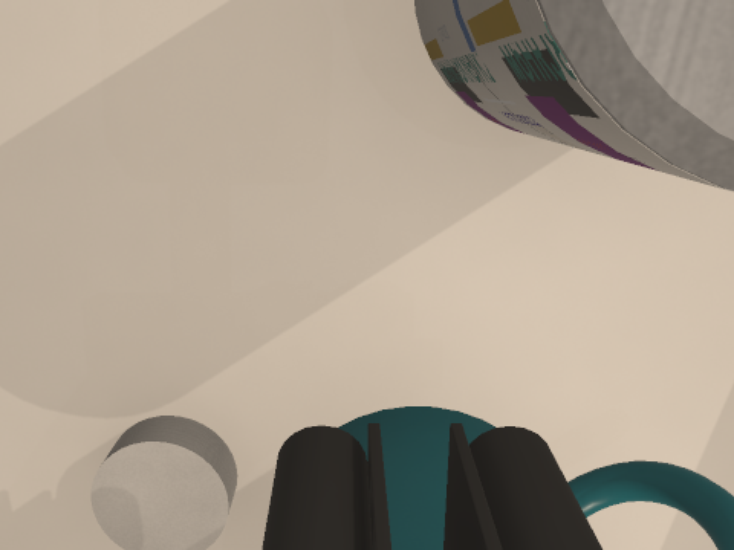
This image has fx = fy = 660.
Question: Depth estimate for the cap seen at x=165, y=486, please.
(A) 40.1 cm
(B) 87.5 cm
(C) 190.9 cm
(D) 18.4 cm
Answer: D

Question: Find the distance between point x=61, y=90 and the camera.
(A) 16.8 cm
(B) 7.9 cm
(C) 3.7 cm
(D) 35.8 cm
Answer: A

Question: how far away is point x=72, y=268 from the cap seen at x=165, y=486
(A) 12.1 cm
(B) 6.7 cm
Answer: B

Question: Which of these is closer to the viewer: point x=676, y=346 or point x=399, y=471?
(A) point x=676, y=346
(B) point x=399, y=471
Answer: B

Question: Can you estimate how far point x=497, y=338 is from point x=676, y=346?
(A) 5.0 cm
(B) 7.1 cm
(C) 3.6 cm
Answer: A

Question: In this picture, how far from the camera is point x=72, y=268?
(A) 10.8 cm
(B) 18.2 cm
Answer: B

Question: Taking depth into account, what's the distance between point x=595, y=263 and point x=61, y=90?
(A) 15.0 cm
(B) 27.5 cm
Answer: A

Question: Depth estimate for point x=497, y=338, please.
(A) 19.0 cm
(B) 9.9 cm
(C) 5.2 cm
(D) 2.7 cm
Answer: A

